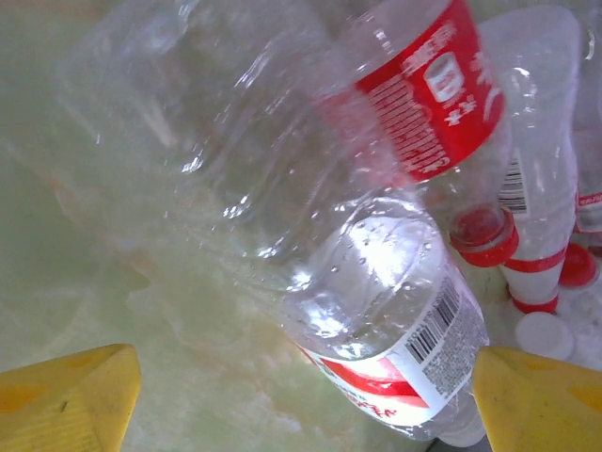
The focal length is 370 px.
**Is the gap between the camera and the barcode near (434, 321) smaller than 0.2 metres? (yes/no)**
Yes

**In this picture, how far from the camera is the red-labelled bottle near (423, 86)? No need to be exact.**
0.11 metres

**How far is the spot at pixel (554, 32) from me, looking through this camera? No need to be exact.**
0.15 metres

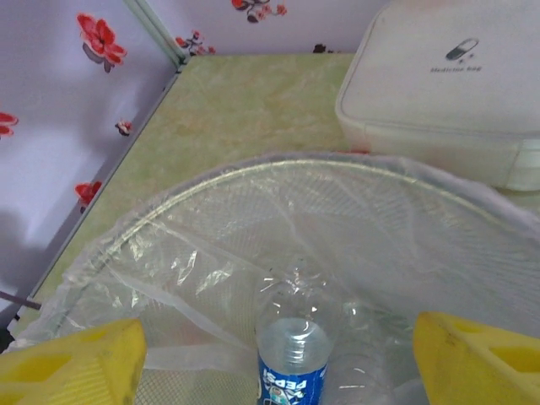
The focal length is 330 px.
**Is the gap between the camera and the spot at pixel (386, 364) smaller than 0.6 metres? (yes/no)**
Yes

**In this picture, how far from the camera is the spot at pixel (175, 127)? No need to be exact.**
0.69 metres

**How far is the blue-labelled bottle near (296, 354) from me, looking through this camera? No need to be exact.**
0.24 metres

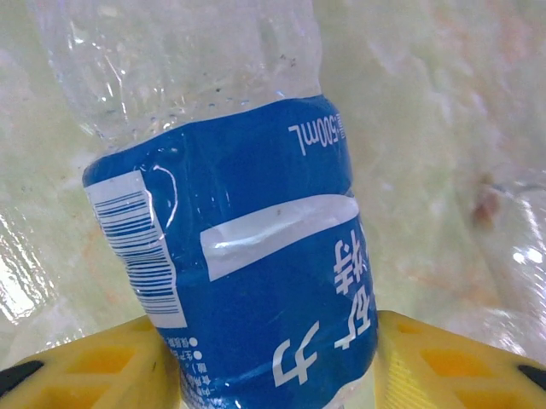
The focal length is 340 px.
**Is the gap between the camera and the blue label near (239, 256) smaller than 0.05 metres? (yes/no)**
No

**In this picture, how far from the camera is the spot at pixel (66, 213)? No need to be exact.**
0.13 metres

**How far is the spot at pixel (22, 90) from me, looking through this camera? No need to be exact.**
0.12 metres

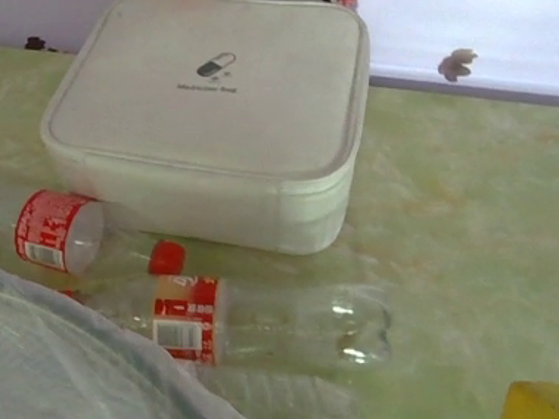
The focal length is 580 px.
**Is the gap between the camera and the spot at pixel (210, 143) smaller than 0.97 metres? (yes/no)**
Yes

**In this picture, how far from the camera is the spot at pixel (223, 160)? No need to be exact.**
0.43 metres

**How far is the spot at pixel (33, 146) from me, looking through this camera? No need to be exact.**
0.56 metres

